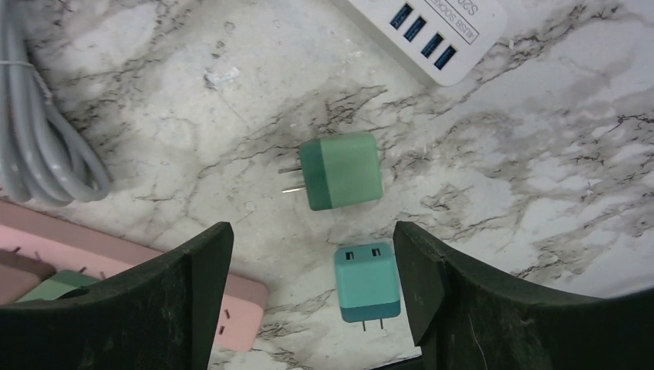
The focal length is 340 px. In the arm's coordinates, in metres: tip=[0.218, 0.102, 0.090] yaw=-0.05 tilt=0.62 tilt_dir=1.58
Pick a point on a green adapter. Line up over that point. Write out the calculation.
Green adapter: at (339, 158)
Where the gripper would land: (320, 195)
Gap right in the picture: about 0.011 m
Gap up in the picture: about 0.023 m
Picture right, in the arm's axes = (cos(yaw), sin(yaw)) = (cos(-0.05), sin(-0.05)) = (0.999, -0.050)
Picture up, in the arm's axes = (-sin(yaw), cos(yaw)) = (0.050, 0.999)
Move = gap right * picture right + gap up * picture up = 0.011 * (0.999, -0.050) + 0.023 * (0.050, 0.999) = (0.012, 0.022) m
Goal = tip + move = (0.218, 0.102) + (0.012, 0.022) = (0.230, 0.124) m
Distance to move = sqrt(0.012^2 + 0.022^2) = 0.025 m
Lined up to begin with (within 0.02 m)? 0.025 >= 0.02, so no
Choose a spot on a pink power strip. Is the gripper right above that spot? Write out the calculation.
Pink power strip: at (39, 237)
Where the gripper would land: (320, 195)
Gap right in the picture: about -0.178 m
Gap up in the picture: about -0.027 m
Picture right, in the arm's axes = (cos(yaw), sin(yaw)) = (cos(-0.05), sin(-0.05)) = (0.999, -0.050)
Picture up, in the arm's axes = (-sin(yaw), cos(yaw)) = (0.050, 0.999)
Move = gap right * picture right + gap up * picture up = -0.178 * (0.999, -0.050) + (-0.027) * (0.050, 0.999) = (-0.179, -0.018) m
Goal = tip + move = (0.218, 0.102) + (-0.179, -0.018) = (0.039, 0.084) m
Distance to move = sqrt((-0.179)^2 + (-0.018)^2) = 0.180 m
Lined up (within 0.02 m)? 0.180 >= 0.02, so no
